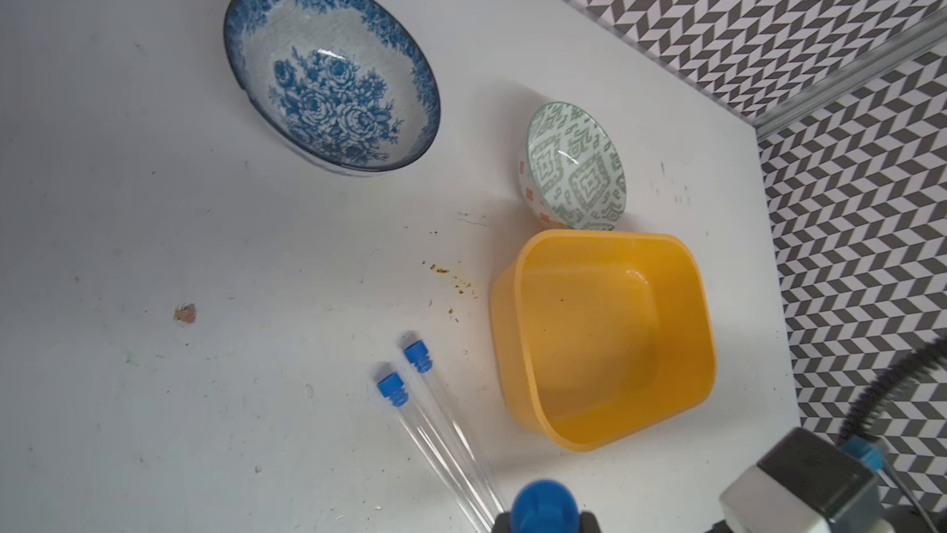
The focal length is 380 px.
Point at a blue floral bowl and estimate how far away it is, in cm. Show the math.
Location: (332, 74)
Edge pixels: (274, 128), (389, 13)
Size in pixels = √((389 − 274)² + (128 − 13)²) = 163 px
True size ≈ 10.8 cm
Depth = focal length × true size / size in pixels = 380 × 10.8 / 163 = 25.2 cm
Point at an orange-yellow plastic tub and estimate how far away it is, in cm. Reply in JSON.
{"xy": [598, 299], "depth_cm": 42.2}
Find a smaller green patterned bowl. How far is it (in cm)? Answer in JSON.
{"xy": [571, 178], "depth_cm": 40.7}
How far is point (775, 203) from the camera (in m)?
0.739
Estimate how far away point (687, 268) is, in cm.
42.9
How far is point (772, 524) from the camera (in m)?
0.132
